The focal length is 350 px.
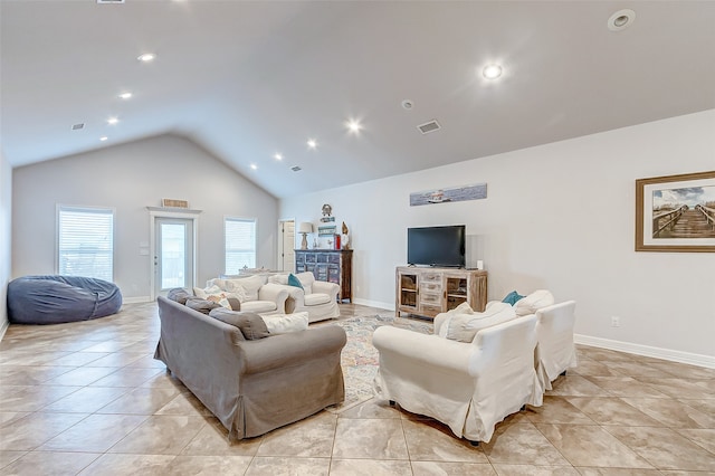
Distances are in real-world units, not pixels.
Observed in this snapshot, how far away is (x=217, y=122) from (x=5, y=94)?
3.89 m

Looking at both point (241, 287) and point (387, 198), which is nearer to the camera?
point (241, 287)

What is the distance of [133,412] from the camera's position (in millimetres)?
2707

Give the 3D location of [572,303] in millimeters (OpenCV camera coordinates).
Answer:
(2125, 646, 3422)

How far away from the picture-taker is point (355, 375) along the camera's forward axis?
11.4ft

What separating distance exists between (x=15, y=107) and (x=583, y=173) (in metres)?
6.62

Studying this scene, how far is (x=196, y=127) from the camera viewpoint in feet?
24.5

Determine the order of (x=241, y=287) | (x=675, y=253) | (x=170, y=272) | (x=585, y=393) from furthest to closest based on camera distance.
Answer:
(x=170, y=272)
(x=241, y=287)
(x=675, y=253)
(x=585, y=393)

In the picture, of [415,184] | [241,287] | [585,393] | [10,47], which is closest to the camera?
[10,47]

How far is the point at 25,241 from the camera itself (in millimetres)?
6555

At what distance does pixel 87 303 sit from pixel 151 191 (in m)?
2.97

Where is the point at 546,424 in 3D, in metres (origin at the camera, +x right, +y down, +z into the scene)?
(1.41, 1.38, 2.57)

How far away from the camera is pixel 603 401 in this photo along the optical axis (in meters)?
2.93

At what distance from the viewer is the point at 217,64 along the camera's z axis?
429cm

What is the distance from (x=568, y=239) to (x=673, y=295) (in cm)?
122

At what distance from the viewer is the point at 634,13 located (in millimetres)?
2969

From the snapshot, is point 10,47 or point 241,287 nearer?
point 10,47

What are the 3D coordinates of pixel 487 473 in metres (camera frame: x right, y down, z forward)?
(0.76, 1.36, 2.01)

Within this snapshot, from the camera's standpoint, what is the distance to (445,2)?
3.22 metres

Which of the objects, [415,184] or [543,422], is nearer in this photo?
[543,422]

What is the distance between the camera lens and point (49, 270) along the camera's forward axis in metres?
6.77

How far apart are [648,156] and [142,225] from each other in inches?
358

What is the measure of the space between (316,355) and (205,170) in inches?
292
